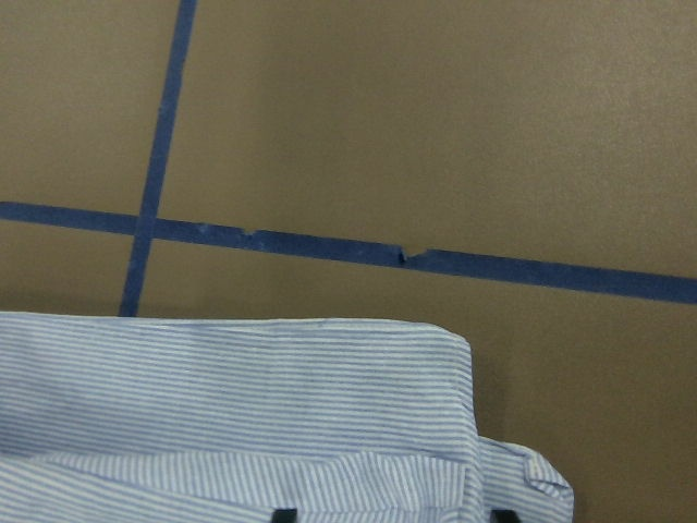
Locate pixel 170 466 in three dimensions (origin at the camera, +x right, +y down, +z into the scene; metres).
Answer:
(-0.067, 0.077, 0.188)

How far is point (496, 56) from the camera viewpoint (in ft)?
0.725

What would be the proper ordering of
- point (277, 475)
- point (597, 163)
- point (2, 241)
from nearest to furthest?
point (277, 475)
point (597, 163)
point (2, 241)

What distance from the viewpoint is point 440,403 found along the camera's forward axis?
0.590ft

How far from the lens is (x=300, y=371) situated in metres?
0.197

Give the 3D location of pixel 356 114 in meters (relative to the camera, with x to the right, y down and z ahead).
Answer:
(0.003, -0.066, 0.231)

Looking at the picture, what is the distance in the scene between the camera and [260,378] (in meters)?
0.201

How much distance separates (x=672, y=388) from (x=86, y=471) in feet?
0.721

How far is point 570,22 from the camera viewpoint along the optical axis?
216 millimetres

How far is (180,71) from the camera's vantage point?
0.256m

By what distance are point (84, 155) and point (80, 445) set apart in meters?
0.143

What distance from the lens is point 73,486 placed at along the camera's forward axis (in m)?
0.187

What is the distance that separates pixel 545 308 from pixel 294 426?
10.8 centimetres

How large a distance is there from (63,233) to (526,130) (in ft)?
0.746

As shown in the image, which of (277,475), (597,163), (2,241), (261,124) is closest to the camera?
(277,475)

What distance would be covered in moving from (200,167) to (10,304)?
0.399ft

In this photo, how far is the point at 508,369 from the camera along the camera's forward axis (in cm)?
19.8

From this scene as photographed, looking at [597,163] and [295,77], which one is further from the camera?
[295,77]

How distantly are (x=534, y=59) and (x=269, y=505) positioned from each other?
0.680 ft

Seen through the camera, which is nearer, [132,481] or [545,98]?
[132,481]

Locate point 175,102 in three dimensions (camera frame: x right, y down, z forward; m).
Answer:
(-0.088, -0.079, 0.254)

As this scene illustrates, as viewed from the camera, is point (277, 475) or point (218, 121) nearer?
point (277, 475)

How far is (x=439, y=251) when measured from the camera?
0.212 m
